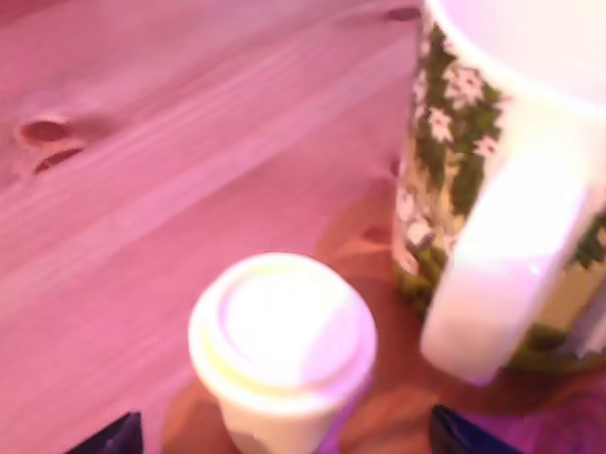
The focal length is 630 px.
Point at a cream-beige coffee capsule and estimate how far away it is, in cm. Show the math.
Location: (282, 347)
Endpoints: (198, 299), (347, 405)
Size in the image = sqrt((347 - 198)**2 + (405 - 299)**2) = 183 px
True size ~ 3.5 cm
Depth = focal length * true size / size in the image = 630 * 3.5 / 183 = 12.0 cm
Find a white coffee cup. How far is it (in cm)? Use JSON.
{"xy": [560, 159], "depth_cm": 11.0}
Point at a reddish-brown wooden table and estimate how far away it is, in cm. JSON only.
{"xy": [17, 256], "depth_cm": 18.5}
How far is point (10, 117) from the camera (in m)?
0.227
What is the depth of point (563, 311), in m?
0.140
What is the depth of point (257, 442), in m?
0.133
